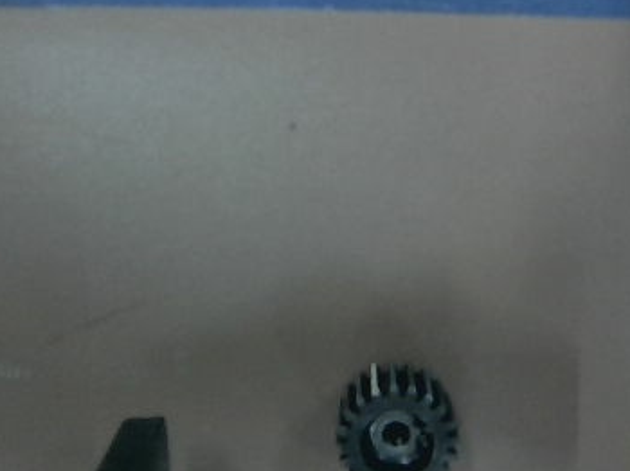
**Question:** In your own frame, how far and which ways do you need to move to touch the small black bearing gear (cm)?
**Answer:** Left 0.3cm; up 0.7cm; back 0.9cm

